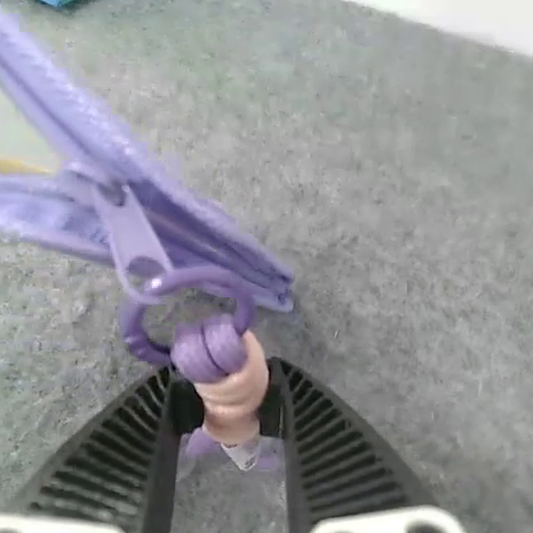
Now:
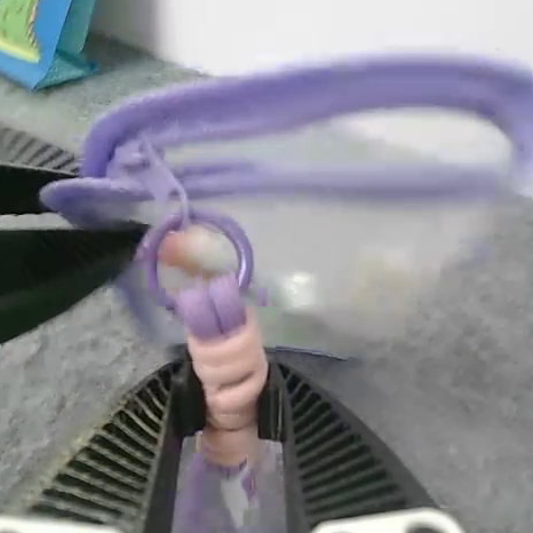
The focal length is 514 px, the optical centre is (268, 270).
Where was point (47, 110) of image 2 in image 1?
[73, 30]
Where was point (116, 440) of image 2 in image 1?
on the gripper
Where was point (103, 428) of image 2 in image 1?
on the gripper
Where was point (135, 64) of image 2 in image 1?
out of view
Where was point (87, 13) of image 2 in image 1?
out of view
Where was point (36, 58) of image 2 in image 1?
out of view
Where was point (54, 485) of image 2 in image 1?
on the gripper
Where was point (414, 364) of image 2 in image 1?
[504, 314]
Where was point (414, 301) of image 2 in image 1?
[502, 237]
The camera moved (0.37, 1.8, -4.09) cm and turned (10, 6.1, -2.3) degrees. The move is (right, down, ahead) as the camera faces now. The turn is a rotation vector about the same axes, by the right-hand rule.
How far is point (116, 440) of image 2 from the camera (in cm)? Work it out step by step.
Same point in image 1: it moves with the camera, so can't triangulate
Estimated depth ≈ 9.5 cm
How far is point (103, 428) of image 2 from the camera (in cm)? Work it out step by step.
Same point in image 1: it moves with the camera, so can't triangulate
Estimated depth ≈ 9.8 cm
